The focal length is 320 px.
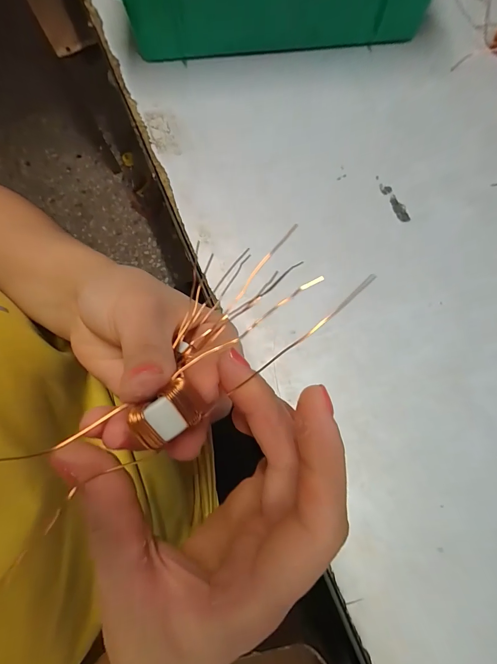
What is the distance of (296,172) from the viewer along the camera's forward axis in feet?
0.811

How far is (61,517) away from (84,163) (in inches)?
49.39

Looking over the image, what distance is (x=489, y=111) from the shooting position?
260 mm

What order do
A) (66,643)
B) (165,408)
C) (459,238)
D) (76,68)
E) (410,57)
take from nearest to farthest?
1. (165,408)
2. (66,643)
3. (459,238)
4. (410,57)
5. (76,68)

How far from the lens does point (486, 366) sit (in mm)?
206

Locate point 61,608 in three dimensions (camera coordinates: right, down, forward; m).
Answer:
(-0.099, 0.148, 0.162)

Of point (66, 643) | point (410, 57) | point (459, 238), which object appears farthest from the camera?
point (410, 57)

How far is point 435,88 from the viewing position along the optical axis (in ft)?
0.883

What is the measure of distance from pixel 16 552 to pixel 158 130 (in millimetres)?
288

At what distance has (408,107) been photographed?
262 millimetres

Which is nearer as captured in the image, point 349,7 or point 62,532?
point 62,532

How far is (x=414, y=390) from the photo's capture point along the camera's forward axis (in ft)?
0.670

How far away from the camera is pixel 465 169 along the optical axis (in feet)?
0.822

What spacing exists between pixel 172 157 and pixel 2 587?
0.923 ft

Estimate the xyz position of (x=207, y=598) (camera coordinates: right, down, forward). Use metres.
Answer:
(-0.013, 0.086, 0.097)

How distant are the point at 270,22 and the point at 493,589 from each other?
1.302 feet

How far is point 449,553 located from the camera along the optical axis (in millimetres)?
177

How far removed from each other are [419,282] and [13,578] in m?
0.285

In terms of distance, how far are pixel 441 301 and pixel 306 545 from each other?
189 mm

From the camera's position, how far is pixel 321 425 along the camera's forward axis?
0.095 meters

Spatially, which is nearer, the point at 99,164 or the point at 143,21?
the point at 143,21

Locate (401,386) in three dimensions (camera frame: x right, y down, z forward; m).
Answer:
(0.099, 0.036, 0.206)

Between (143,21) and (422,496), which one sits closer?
(422,496)
